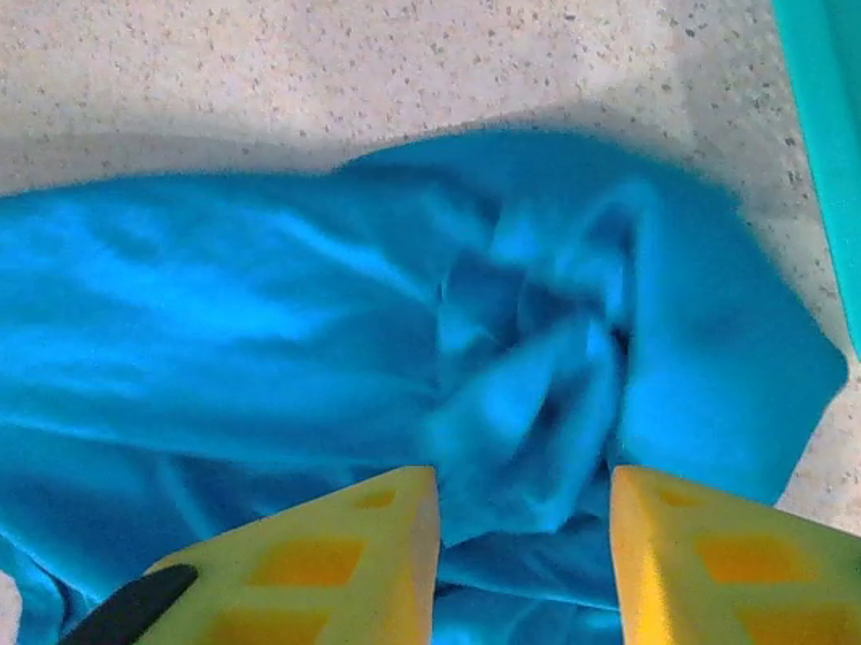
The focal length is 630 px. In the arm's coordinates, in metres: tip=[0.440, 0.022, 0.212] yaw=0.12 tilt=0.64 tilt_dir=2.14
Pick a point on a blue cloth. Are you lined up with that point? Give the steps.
Blue cloth: at (521, 313)
Spot straight below the gripper: (648, 399)
Offset right in the image ≈ -0.054 m
Offset up in the image ≈ 0.034 m
Image right, in the arm's axes = (cos(yaw), sin(yaw)) = (cos(0.12), sin(0.12)) = (0.993, 0.120)
Image up, in the arm's axes = (-sin(yaw), cos(yaw)) = (-0.120, 0.993)
Move = offset right × image right + offset up × image up = -0.054 × (0.993, 0.120) + 0.034 × (-0.120, 0.993) = (-0.058, 0.027) m
Goal = tip + move = (0.440, 0.022) + (-0.058, 0.027) = (0.382, 0.049) m
Length of the move = √((-0.058)² + 0.027²) = 0.064 m
Lined up (within 0.02 m)? 0.064 ≥ 0.02, so no
